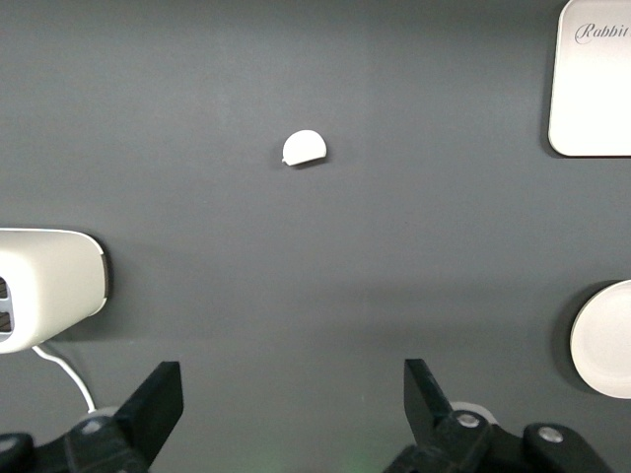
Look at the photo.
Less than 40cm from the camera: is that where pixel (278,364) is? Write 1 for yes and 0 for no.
0
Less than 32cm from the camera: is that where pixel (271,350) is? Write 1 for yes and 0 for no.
0
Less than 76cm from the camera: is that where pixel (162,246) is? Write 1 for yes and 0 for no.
1
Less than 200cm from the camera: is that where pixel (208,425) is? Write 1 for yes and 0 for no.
1
